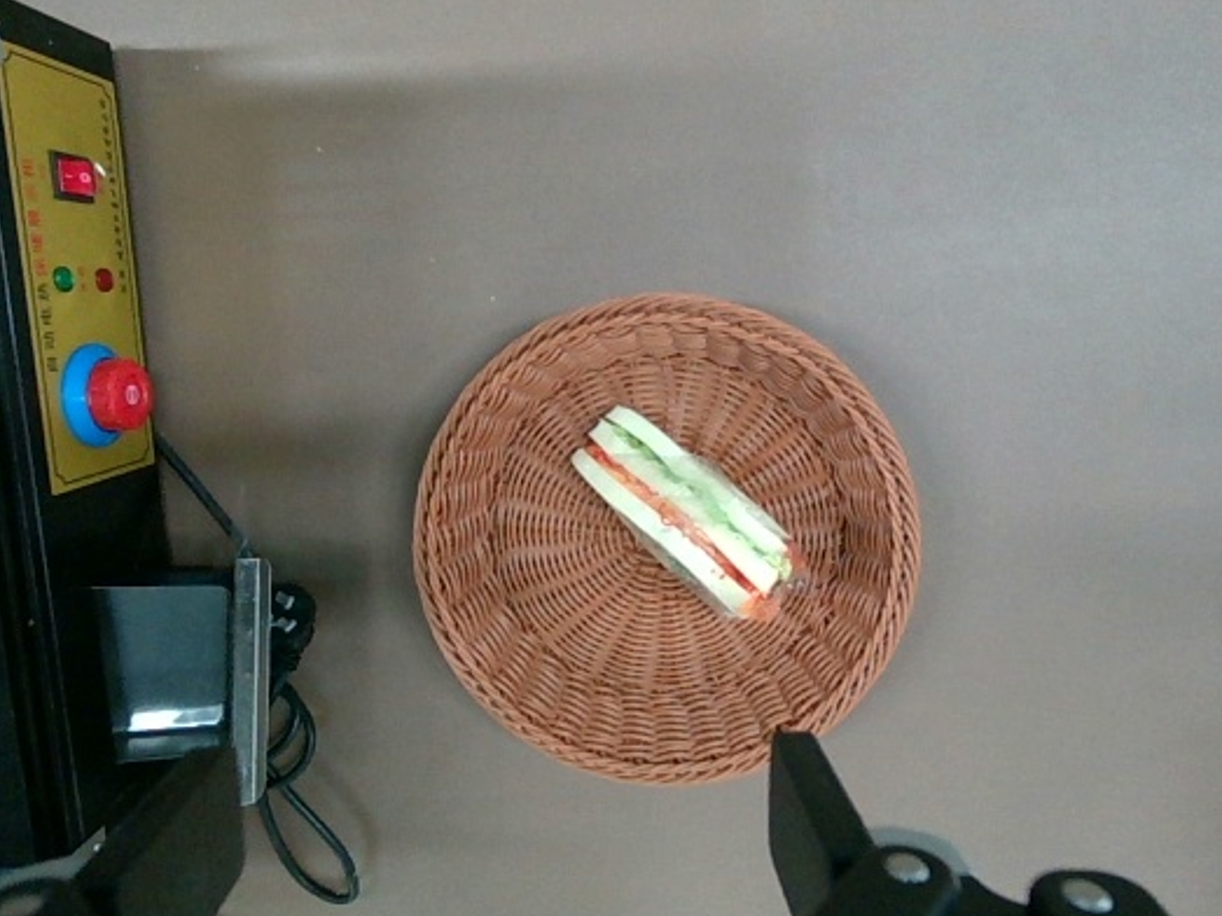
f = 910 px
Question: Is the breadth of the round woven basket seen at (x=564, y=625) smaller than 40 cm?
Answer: Yes.

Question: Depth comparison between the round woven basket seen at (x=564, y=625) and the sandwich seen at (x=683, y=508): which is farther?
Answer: The round woven basket, I'd say.

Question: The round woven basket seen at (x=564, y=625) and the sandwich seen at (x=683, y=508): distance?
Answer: About 5.8 in apart.

